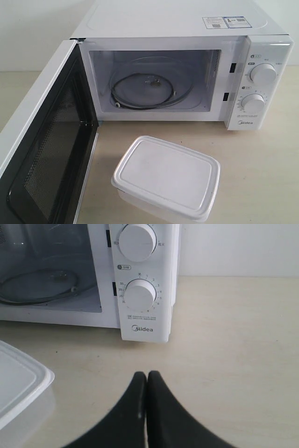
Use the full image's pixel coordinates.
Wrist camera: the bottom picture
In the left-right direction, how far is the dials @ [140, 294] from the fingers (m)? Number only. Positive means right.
-0.008
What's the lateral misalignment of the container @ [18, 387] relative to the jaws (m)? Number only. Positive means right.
-0.152
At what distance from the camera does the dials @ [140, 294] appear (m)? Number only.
0.319
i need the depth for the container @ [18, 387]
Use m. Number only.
0.276
